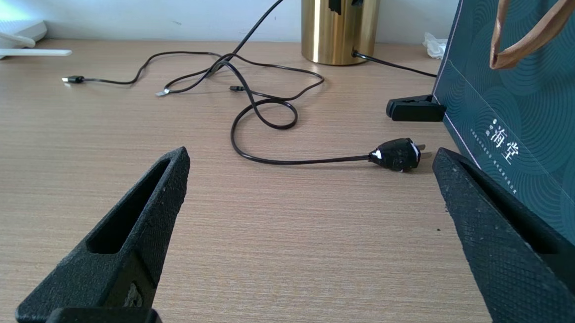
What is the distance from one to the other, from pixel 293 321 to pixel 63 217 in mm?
204

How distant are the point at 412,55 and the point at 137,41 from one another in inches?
19.33

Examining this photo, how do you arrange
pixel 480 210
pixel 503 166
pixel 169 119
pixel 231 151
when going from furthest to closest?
pixel 169 119 → pixel 231 151 → pixel 503 166 → pixel 480 210

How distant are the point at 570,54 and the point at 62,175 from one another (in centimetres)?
40.4

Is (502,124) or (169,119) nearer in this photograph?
(502,124)

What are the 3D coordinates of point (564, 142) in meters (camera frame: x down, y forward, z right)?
(-0.012, 0.198, 0.172)

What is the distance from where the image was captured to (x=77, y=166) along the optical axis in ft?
1.013

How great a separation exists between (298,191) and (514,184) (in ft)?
0.552

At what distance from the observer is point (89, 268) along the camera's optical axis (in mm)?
67

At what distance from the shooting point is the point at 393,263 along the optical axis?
0.223m

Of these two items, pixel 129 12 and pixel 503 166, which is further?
pixel 129 12

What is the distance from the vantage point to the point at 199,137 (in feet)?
1.136

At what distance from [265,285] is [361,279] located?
0.210 feet

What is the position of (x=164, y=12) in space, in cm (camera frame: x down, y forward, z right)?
(-26.5, 57.0, -21.9)

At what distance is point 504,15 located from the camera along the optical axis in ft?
0.678

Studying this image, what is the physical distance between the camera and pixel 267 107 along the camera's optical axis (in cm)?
39.6

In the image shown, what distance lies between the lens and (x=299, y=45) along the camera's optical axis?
0.572m

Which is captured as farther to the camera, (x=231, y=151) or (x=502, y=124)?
(x=231, y=151)

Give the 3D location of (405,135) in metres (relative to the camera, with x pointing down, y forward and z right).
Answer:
(-0.028, 0.351, 0.128)

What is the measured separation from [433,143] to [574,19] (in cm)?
16.4

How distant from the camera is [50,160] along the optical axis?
12.52 inches

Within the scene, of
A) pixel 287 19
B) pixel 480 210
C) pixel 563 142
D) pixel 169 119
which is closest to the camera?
pixel 480 210

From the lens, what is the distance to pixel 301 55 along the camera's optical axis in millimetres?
532
